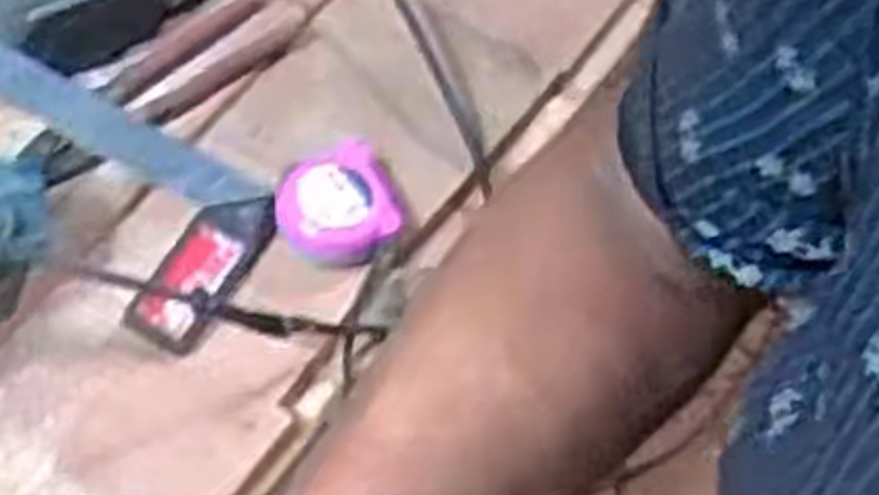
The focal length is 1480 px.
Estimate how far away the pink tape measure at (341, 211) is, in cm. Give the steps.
Edges: (283, 238), (393, 178)
True size ≈ 7.4 cm
Size in pixels = √((393 − 283)² + (238 − 178)²) = 125 px
Depth = focal length × true size ÷ size in pixels = 1480 × 7.4 ÷ 125 = 87.6 cm
